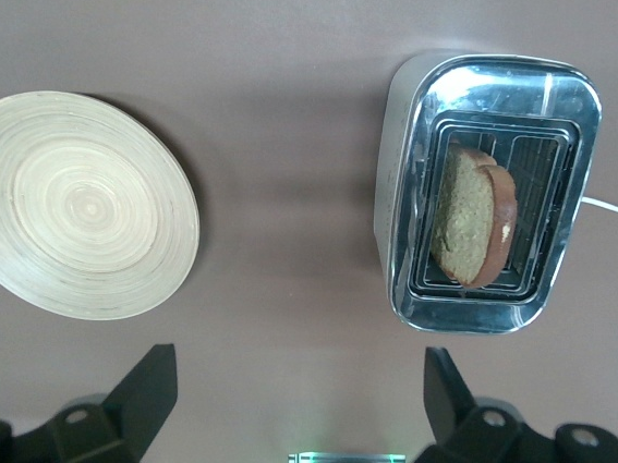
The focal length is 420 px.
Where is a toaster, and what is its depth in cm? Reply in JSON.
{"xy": [530, 111], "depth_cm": 32.4}
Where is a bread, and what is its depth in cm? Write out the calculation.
Pixel: (476, 206)
Opposite edges: (463, 284), (487, 153)
Apparent size = √((487 - 463)² + (284 - 153)²) = 133 px
Physical size ≈ 10.7 cm
Depth = focal length × physical size / apparent size = 420 × 10.7 / 133 = 33.8 cm
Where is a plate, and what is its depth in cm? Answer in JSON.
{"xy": [92, 220], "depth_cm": 55.3}
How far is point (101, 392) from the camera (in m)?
0.66
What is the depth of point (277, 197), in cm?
54.6
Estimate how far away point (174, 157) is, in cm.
49.9
